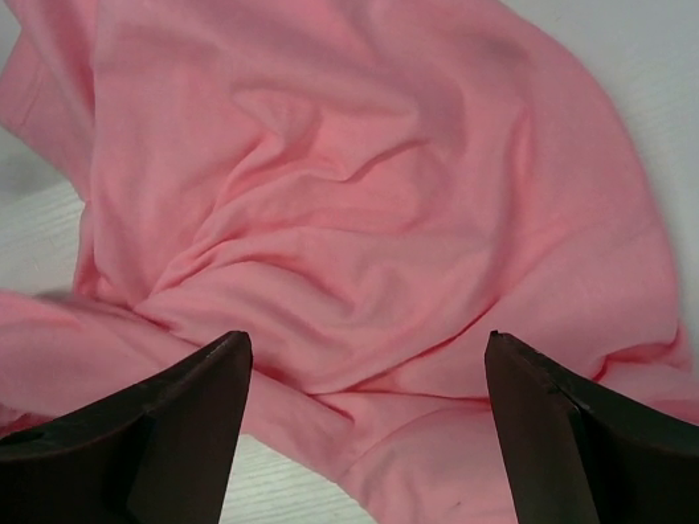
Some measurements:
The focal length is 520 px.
- depth reading for the point at (111, 343): 10.4 inches
- camera-to-pink fabric seen at (346, 180) distance: 10.1 inches
- camera range to the point at (356, 164): 10.0 inches
- excess range of the point at (117, 131) relative to the point at (649, 428): 7.8 inches
- the point at (663, 249) depth value: 9.0 inches
- the point at (5, 442) depth value: 2.9 inches
